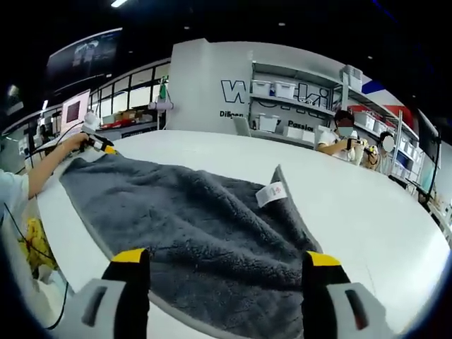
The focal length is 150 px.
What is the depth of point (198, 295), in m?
0.111
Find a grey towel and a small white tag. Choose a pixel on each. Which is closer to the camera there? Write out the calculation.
Grey towel: at (227, 261), depth: about 13.3 cm
Small white tag: at (272, 192), depth: about 21.6 cm
Comparison: 13.3 < 21.6
Closer: grey towel
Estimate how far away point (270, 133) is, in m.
2.029
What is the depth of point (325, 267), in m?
0.067
